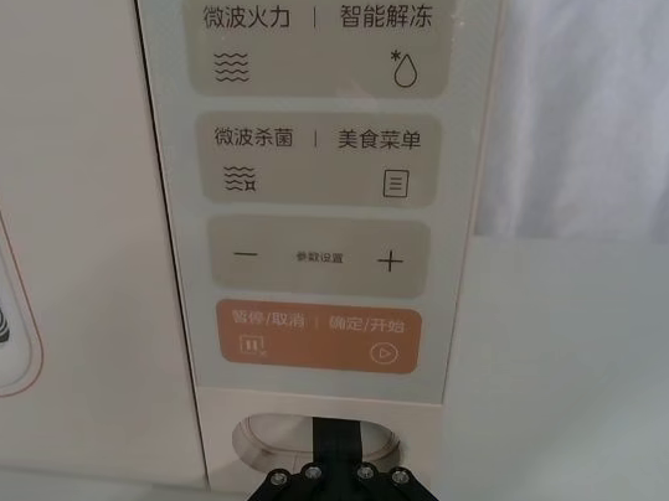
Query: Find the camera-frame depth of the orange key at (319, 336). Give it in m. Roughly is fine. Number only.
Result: 0.14
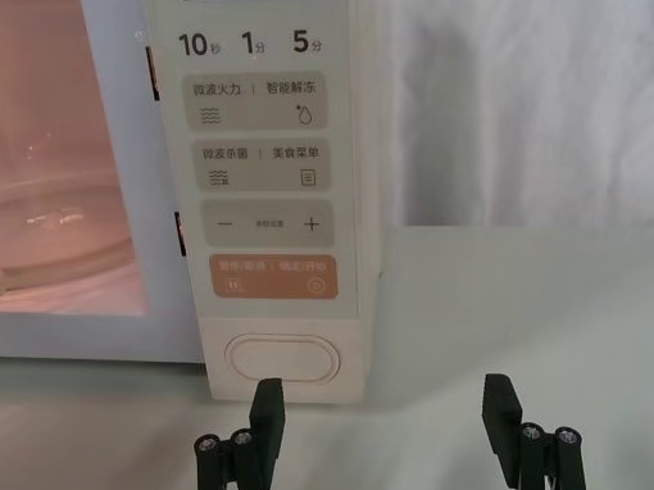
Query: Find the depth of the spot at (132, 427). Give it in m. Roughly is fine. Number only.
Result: 0.28
